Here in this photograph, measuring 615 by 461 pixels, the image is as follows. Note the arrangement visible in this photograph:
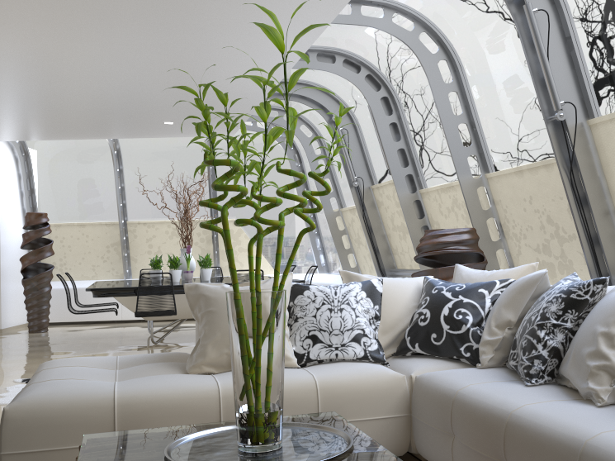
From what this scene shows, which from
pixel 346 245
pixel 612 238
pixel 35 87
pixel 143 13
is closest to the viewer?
pixel 612 238

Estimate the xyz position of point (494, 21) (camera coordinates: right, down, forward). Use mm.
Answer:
(1473, -1638, 5694)

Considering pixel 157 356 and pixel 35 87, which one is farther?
pixel 35 87

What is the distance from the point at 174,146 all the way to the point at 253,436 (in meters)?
10.4

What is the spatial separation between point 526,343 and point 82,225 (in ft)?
35.3

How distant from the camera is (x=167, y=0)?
5282 millimetres

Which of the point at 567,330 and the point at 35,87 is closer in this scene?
the point at 567,330

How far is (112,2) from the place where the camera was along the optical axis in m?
5.30

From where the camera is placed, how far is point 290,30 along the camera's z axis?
19.7ft

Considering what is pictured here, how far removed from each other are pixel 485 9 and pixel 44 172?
9046 millimetres

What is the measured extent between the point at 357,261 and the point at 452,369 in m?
7.51

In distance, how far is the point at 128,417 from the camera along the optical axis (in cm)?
324

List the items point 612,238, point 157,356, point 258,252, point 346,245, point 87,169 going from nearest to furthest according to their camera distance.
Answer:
point 258,252, point 157,356, point 612,238, point 346,245, point 87,169

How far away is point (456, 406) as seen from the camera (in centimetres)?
307

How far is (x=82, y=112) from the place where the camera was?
30.2 ft

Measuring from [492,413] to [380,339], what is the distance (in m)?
1.30

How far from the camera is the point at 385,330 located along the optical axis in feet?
13.3

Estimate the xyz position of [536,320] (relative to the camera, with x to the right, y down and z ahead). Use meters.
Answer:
(0.99, 0.39, 3.12)

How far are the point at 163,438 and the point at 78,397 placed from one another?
0.80m

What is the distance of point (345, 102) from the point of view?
930 cm

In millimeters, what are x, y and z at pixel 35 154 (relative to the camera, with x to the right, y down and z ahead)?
(-4532, -1263, 12453)

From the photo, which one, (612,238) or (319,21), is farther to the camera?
(319,21)

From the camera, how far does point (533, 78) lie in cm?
497
